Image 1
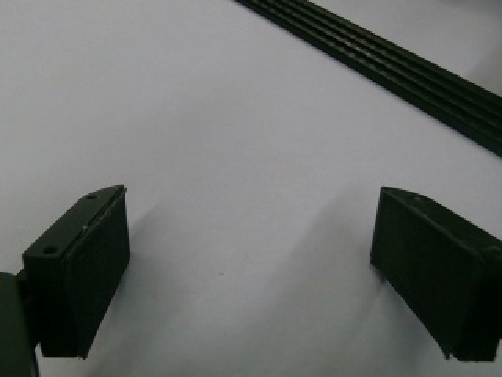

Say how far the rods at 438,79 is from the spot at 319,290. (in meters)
Somewhere around 0.100 metres.
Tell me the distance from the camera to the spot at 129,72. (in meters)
Estimated at 0.136 metres.
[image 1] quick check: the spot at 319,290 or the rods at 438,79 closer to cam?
Should be the spot at 319,290.
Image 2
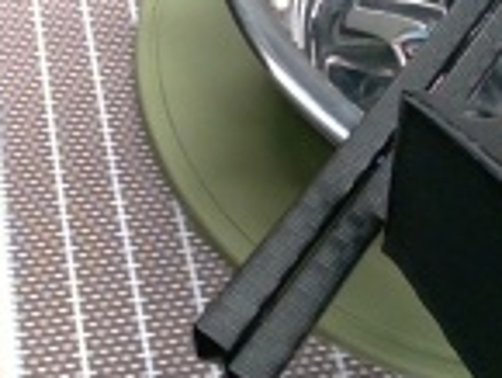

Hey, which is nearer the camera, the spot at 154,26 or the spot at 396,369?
The spot at 396,369 is in front.
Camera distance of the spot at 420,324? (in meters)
It's about 0.163 metres away.
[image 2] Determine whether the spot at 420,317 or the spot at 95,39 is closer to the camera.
The spot at 420,317 is closer.
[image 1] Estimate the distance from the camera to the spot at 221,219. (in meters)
The camera is 0.109 metres from the spot at 221,219.
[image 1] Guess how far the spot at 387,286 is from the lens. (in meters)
Approximately 0.103 metres.
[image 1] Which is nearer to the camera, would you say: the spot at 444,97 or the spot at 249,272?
The nearer one is the spot at 249,272.
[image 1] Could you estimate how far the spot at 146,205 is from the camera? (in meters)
Close to 0.109 metres.
